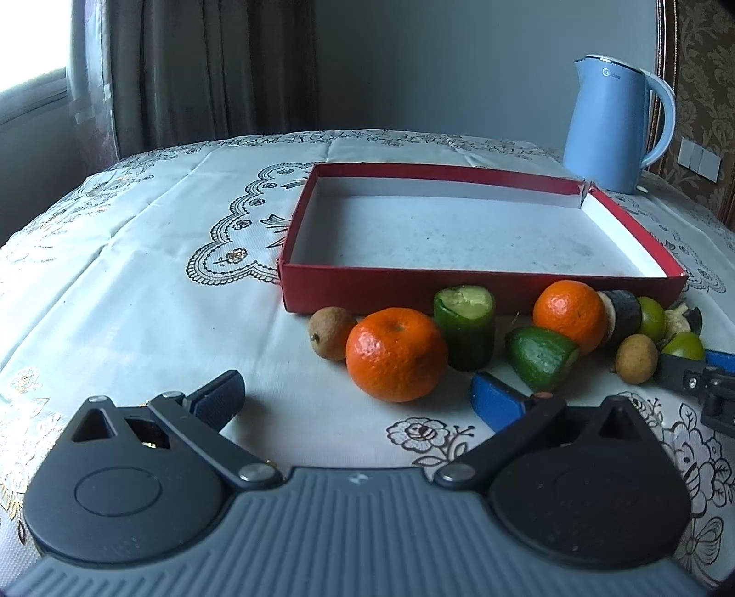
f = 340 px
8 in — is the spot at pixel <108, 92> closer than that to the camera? No
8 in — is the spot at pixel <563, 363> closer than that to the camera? Yes
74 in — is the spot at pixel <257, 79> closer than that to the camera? Yes
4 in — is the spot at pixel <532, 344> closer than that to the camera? No
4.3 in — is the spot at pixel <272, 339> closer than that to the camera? No
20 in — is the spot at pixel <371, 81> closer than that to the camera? No
